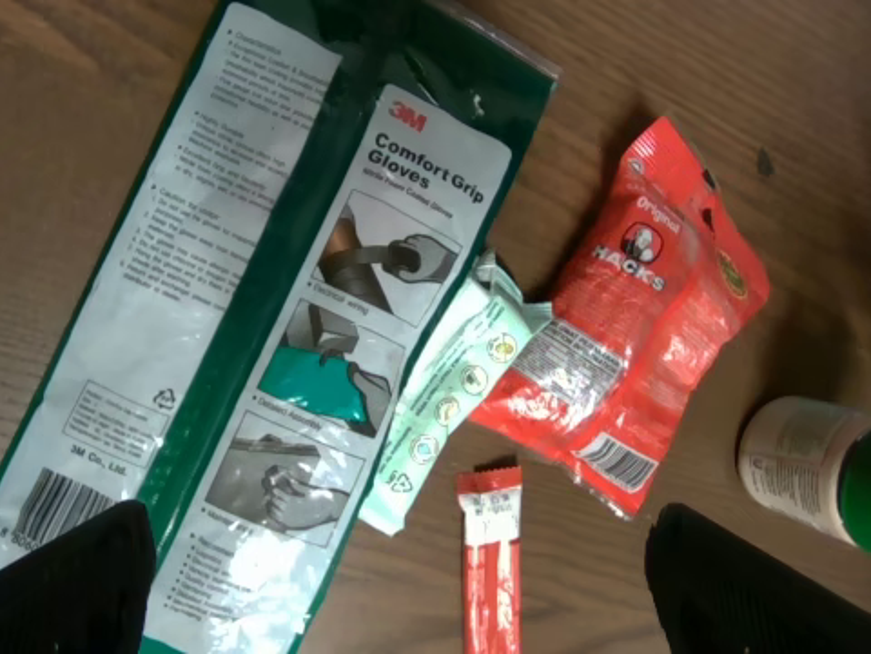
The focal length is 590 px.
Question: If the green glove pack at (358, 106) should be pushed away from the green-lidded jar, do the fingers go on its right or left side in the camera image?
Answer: Right

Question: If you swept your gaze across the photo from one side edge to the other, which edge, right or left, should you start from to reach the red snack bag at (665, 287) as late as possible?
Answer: Left

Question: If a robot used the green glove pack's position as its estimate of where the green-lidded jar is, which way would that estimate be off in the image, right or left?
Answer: Left

